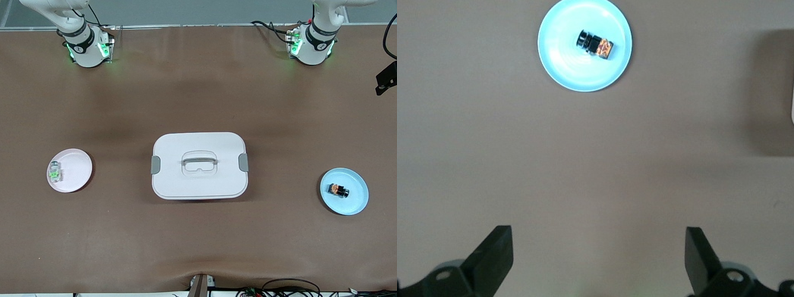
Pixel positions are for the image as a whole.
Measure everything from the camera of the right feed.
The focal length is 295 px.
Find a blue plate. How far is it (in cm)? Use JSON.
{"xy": [566, 67], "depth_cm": 59.6}
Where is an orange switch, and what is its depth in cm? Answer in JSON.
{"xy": [596, 44], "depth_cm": 56.6}
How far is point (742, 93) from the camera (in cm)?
59.9
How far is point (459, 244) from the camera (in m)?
0.672
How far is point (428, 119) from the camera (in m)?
0.627
